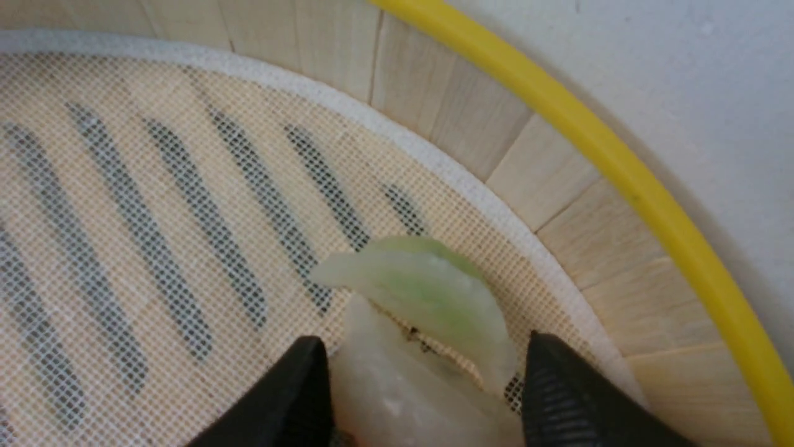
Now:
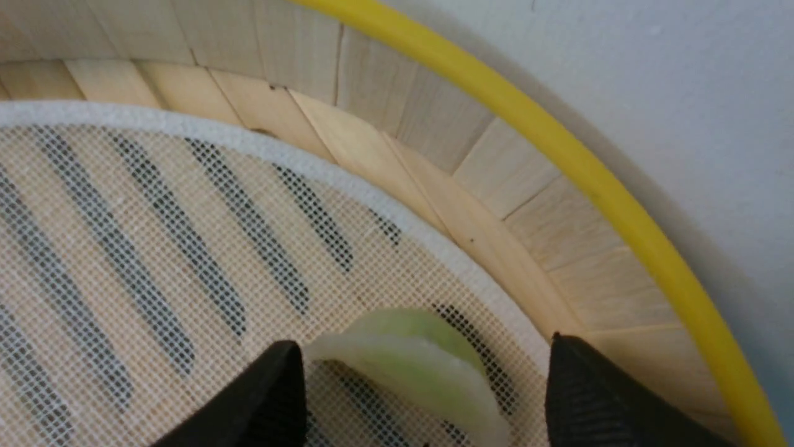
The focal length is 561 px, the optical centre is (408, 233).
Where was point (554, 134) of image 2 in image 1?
[594, 133]
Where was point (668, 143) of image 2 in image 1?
[715, 151]
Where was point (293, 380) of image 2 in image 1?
on the gripper
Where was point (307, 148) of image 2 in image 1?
[338, 147]
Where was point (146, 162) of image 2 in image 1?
[178, 150]
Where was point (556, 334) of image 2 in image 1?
on the gripper
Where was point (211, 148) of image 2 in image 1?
[243, 140]
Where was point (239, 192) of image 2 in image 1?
[267, 186]
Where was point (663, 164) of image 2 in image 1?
[709, 174]
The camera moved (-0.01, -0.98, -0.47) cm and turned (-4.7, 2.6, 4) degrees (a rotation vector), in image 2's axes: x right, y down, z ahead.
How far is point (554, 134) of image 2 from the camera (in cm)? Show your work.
Same point in image 1: (594, 133)
Lens distortion: small
Without the rotation = (594, 133) rotated by (4.7, -2.6, -4) degrees = (560, 74)
Parallax in y = 74 - 134 = -60 px
Pixels from centre = 74 - 233 = -159 px
Depth = (focal length · move down - pixels from centre · move ahead) / parallax = (561 · (-0.98) - (-159) · (-0.47)) / (-60) = (-549.78 - 74.73) / (-60) = -624.51 / (-60) = 10.4 cm
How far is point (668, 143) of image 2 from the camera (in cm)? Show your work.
Same point in image 1: (715, 151)
Lens distortion: small
Without the rotation = (715, 151) rotated by (4.7, -2.6, -4) degrees = (680, 85)
Parallax in y = 85 - 143 = -58 px
Pixels from centre = 85 - 233 = -148 px
Depth = (focal length · move down - pixels from centre · move ahead) / parallax = (561 · (-0.98) - (-148) · (-0.47)) / (-58) = (-549.78 - 69.56) / (-58) = -619.34 / (-58) = 10.7 cm
